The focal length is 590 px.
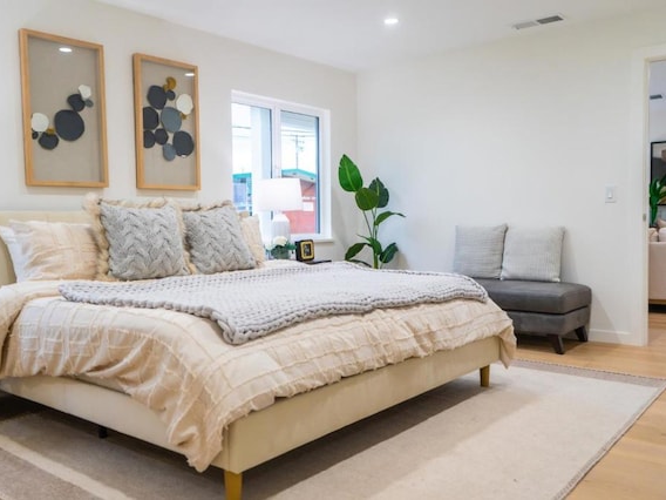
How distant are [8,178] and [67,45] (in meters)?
0.88

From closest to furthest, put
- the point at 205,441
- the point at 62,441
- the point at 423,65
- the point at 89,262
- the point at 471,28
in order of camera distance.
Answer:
1. the point at 205,441
2. the point at 62,441
3. the point at 89,262
4. the point at 471,28
5. the point at 423,65

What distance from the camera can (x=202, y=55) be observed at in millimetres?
4320

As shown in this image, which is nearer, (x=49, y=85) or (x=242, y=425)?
(x=242, y=425)

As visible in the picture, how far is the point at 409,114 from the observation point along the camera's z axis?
5395mm

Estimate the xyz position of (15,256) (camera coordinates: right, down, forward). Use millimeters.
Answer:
(-1602, 33, 2998)

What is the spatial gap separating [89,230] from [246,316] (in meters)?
1.60

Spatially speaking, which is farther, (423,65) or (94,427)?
(423,65)

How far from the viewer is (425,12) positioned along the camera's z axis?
13.2 ft

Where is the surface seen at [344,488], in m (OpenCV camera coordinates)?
(0.04, 0.82, 2.04)

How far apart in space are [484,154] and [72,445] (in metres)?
3.76

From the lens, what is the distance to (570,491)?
6.58ft

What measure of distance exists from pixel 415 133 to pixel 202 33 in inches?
81.1

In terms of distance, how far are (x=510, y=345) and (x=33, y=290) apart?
2.40 m

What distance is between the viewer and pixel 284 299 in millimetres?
2273

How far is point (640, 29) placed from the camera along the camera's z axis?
413cm

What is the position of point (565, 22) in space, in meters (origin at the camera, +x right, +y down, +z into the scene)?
(1.70, -1.65, 4.33)

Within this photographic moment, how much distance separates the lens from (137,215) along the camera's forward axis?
10.5 feet

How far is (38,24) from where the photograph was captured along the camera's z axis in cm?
339

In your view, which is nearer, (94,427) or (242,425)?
(242,425)

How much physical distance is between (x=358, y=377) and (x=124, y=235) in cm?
154

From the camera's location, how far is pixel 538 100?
4.63 meters

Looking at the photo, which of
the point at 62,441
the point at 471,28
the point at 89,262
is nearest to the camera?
the point at 62,441
